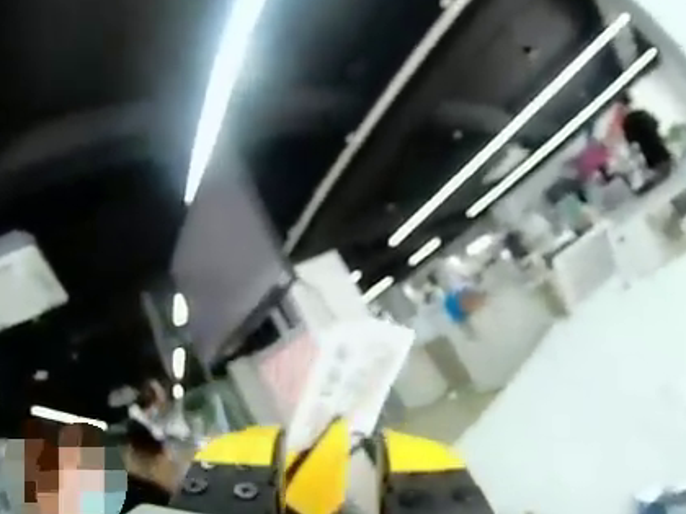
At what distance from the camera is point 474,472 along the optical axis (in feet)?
1.514

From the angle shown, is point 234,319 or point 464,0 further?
point 464,0

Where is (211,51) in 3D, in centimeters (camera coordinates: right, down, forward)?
(-83.8, -135.2, 185.5)

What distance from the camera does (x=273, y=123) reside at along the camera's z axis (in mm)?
2747

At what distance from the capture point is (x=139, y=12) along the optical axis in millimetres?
1354

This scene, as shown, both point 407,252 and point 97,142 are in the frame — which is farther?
point 407,252

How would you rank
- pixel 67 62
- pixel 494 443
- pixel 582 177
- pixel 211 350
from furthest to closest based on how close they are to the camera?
pixel 582 177 → pixel 67 62 → pixel 211 350 → pixel 494 443

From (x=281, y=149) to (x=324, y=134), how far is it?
0.434 metres

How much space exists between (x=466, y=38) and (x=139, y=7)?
265.8cm

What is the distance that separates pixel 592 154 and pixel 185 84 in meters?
4.728

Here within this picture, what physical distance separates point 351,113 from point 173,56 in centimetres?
174.9

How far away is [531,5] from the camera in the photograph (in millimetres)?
2349

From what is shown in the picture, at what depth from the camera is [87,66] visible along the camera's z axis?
4.659 feet

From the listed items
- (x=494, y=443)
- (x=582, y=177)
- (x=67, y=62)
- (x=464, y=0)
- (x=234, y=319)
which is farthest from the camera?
(x=582, y=177)

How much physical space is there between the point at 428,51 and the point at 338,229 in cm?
291.9

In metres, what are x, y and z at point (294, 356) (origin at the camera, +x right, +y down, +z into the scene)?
(-0.105, 0.219, 0.737)

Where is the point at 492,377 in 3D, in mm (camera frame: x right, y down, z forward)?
(1233, 976, 2538)

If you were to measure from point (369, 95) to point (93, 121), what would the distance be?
2308mm

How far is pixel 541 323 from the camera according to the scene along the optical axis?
227.5 cm

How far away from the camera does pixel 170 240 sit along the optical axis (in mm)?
3081

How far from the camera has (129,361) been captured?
379.2 centimetres

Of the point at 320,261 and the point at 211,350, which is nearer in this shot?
the point at 211,350

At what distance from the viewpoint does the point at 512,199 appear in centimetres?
490.5
